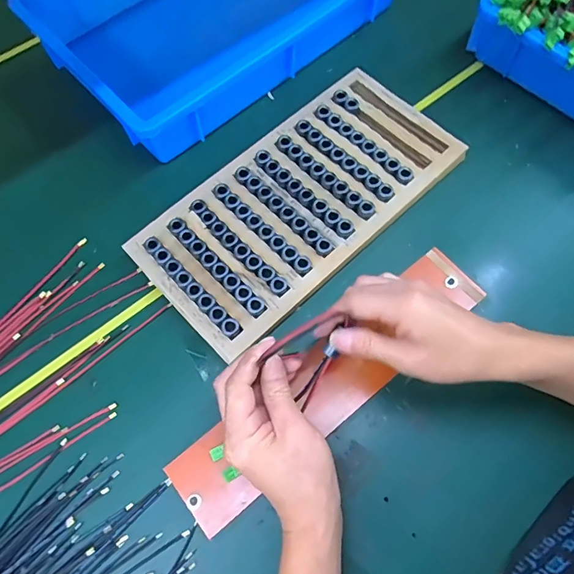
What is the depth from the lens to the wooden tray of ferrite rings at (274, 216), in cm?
48.9
